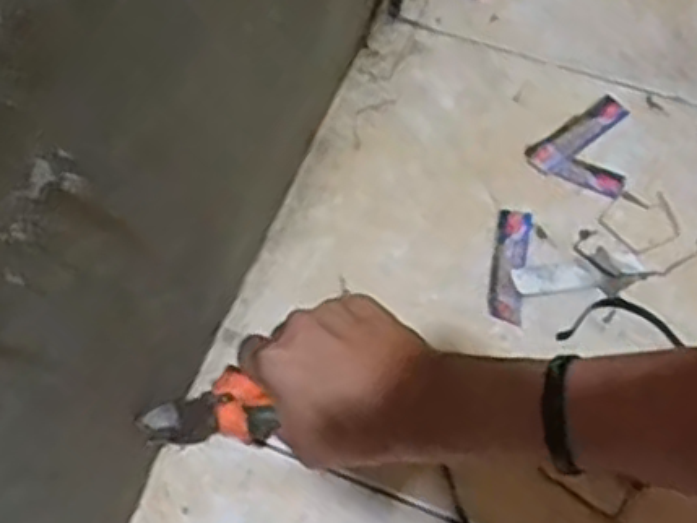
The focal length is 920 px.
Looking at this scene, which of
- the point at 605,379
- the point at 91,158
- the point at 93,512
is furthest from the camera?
the point at 93,512

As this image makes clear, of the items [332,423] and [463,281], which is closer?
[332,423]

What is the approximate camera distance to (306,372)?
1.672 feet

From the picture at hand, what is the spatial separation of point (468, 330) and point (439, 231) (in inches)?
3.27

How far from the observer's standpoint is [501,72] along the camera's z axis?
0.782 meters

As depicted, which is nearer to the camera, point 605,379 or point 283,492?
point 605,379

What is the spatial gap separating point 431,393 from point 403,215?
23.1cm

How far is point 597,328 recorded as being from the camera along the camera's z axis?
2.163 feet

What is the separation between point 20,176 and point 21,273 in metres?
0.041

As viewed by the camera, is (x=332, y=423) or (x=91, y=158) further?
(x=332, y=423)

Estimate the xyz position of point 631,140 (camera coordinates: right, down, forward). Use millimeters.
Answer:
(221, -96, 743)

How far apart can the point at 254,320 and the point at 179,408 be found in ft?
0.415

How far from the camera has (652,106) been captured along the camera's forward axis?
76.9 cm

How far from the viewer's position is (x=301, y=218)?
695mm

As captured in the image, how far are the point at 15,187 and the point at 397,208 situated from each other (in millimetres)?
428

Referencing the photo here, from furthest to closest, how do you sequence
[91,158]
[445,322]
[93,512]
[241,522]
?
[445,322] → [241,522] → [93,512] → [91,158]

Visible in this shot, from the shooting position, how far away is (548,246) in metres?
0.690

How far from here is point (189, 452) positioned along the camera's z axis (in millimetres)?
592

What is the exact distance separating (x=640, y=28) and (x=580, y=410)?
49.4 centimetres

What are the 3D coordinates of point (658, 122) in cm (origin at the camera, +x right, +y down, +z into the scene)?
(24.8, -11.2, 75.9)

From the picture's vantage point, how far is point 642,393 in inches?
16.46

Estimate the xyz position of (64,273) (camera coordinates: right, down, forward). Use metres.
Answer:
(-0.113, 0.005, 0.356)

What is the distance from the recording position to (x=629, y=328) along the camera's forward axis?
25.92 inches
